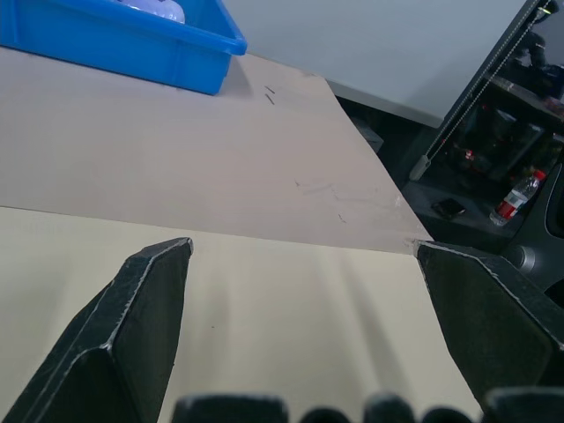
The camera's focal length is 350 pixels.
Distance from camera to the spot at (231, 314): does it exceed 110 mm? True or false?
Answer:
true
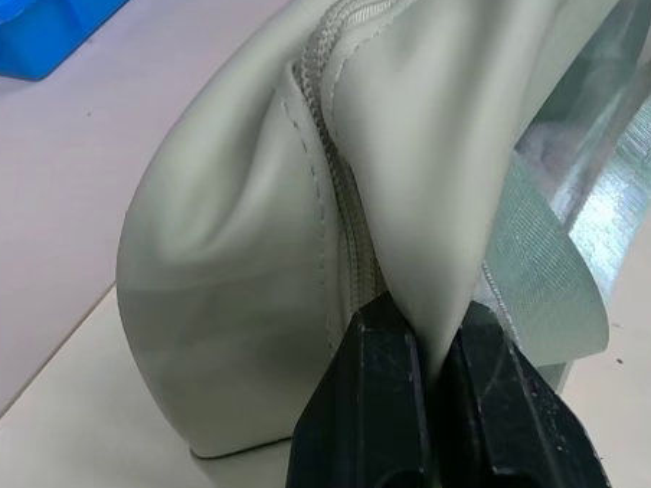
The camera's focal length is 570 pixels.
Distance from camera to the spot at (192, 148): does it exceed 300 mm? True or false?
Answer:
false
